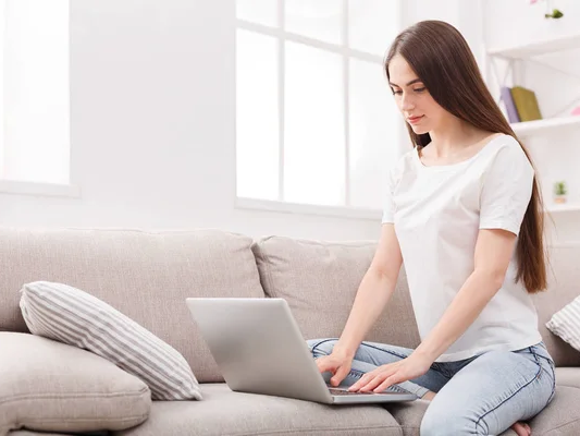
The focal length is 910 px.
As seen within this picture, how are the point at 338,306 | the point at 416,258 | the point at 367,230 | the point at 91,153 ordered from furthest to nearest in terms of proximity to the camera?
the point at 367,230 > the point at 91,153 > the point at 338,306 > the point at 416,258

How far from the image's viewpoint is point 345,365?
1979 millimetres

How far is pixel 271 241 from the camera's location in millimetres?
2548

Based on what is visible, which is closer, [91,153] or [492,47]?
[91,153]

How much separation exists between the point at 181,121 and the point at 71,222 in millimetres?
562

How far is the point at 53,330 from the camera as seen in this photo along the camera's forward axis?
1.75m

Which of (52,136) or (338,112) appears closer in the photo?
(52,136)

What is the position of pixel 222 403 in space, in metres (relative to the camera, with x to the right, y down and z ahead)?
(-0.13, 0.35, 1.75)

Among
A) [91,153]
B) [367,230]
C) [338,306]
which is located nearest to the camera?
[338,306]

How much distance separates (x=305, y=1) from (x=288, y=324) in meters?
2.66

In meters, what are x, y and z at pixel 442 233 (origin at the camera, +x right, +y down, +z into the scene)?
(0.34, 0.04, 2.03)

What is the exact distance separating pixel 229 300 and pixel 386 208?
67cm

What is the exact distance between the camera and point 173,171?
315 cm

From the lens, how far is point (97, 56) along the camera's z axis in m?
2.95

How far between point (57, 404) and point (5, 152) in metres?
1.70

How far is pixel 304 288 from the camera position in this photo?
2.47 m

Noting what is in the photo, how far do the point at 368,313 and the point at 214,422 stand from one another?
2.08 ft

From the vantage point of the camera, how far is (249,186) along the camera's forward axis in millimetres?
3788

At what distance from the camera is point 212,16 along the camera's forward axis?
10.8 ft

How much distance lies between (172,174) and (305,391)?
1.52 m

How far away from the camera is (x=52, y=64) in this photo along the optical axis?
295cm

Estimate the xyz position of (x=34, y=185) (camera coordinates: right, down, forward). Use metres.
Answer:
(-0.78, -0.10, 2.79)

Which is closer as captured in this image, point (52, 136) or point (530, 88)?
point (52, 136)
